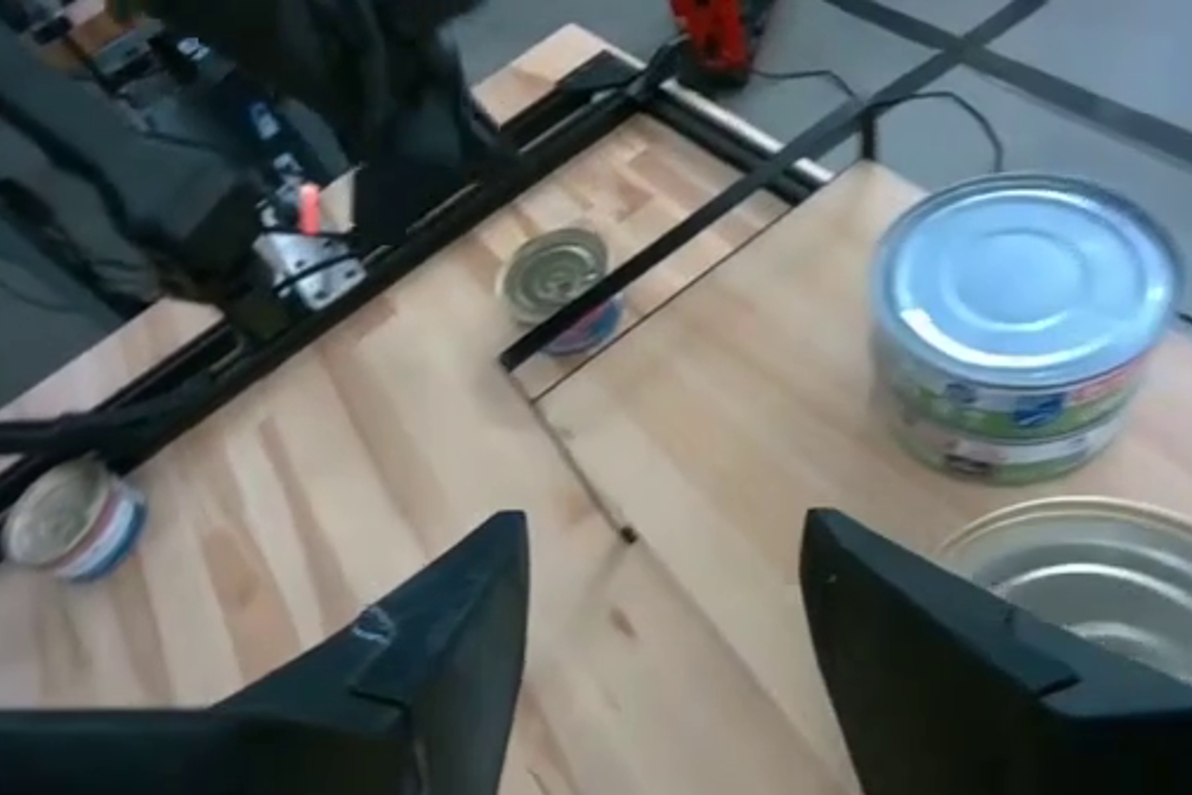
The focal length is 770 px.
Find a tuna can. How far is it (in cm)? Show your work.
Location: (76, 520)
Opposite edges: (27, 492), (121, 560)
Size in the image = √((121 − 27)² + (560 − 492)²) = 116 px
Physical size ≈ 9.0 cm
Distance from the camera = focal length × physical size ÷ size in the image = 770 × 9.0 ÷ 116 = 59.7 cm
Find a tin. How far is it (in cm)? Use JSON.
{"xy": [1025, 272], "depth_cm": 23.8}
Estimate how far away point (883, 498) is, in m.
0.274
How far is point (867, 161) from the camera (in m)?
0.365
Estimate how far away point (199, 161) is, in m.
0.526
